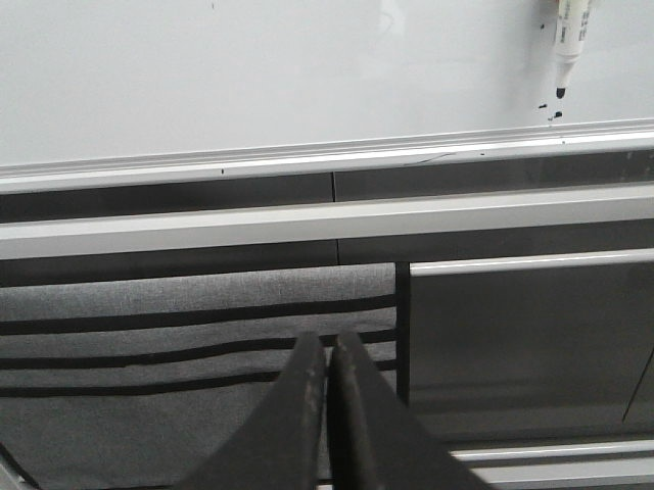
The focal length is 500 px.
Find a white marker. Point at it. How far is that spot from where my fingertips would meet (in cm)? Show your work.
Where the fingertips would meet: pixel (325, 367), depth ≈ 11.6 cm
White marker: pixel (570, 48), depth ≈ 26.2 cm
Forward = object depth - fingertip depth = 26.2 - 11.6 = 14.6 cm
Right of the fingertips ≈ 12.6 cm
Down from the fingertips ≈ -12.4 cm
Total distance = √(forward² + right² + down²) = √(14.6² + 12.6² + (-12.4)²) = 22.9 cm
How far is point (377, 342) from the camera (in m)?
0.423
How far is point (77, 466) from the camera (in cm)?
51.7
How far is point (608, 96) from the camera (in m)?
0.304
